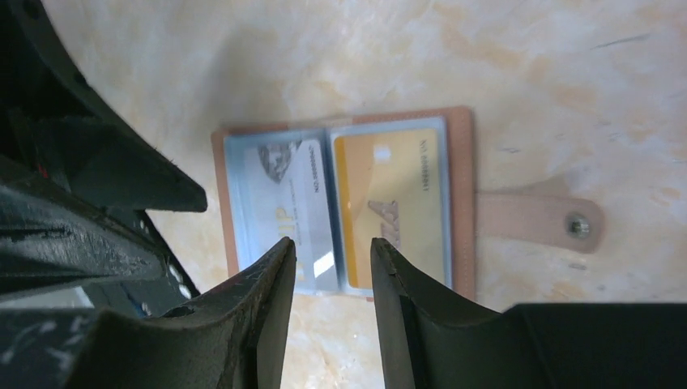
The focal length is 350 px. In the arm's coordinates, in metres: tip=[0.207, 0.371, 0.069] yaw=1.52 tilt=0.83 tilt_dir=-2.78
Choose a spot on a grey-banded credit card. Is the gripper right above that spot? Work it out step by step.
Grey-banded credit card: at (275, 161)
Where the gripper would land: (367, 225)
Offset right in the picture ≈ -0.055 m
Offset up in the picture ≈ 0.033 m
Picture right, in the arm's axes = (cos(yaw), sin(yaw)) = (cos(1.52), sin(1.52)) = (0.051, 0.999)
Picture up, in the arm's axes = (-sin(yaw), cos(yaw)) = (-0.999, 0.051)
Move = offset right · picture right + offset up · picture up = -0.055 · (0.051, 0.999) + 0.033 · (-0.999, 0.051) = (-0.036, -0.053) m
Goal = tip + move = (0.207, 0.371) + (-0.036, -0.053) = (0.171, 0.318) m
Length of the move = √((-0.036)² + (-0.053)²) = 0.064 m
Lined up (within 0.02 m)? 0.064 ≥ 0.02, so no
